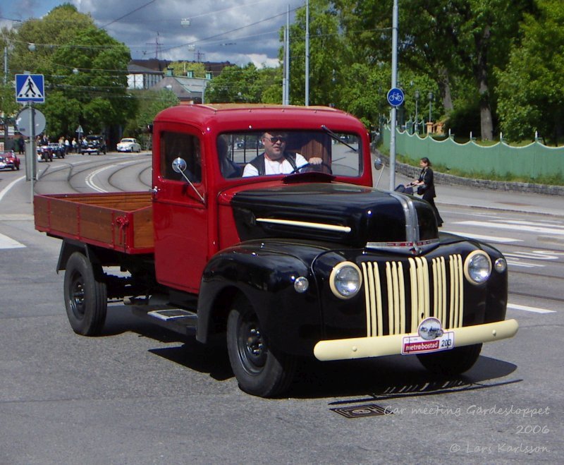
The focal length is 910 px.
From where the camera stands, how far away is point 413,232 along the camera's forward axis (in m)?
6.27

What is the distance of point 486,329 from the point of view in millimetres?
6379

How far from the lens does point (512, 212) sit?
999 inches

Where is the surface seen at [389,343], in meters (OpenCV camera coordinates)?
(0.70, 0.73, 5.94)

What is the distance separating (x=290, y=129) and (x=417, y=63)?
152ft

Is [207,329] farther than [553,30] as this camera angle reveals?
No

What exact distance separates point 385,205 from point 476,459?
6.34 feet

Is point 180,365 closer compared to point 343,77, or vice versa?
point 180,365

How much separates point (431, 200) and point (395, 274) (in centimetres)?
1459

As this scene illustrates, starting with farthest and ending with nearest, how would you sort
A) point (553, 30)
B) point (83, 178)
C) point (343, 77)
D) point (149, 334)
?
point (343, 77) → point (83, 178) → point (553, 30) → point (149, 334)

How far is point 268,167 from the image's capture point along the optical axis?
7402 mm

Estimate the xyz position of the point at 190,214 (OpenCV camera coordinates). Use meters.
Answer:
(-0.74, -0.14, 7.41)

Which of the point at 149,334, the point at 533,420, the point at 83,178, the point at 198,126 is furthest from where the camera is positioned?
the point at 83,178

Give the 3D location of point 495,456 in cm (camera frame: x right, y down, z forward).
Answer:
(120, 125, 508)

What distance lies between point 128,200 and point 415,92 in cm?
6316

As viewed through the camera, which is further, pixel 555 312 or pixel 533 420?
pixel 555 312

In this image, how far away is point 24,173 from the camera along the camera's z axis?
46875 millimetres

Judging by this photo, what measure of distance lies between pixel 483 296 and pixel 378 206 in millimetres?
1013

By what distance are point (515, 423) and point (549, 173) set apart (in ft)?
88.7

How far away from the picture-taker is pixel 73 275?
29.8ft

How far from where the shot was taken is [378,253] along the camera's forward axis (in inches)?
241

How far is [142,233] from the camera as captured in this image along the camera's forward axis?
8.09m

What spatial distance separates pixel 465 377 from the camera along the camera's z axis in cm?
703
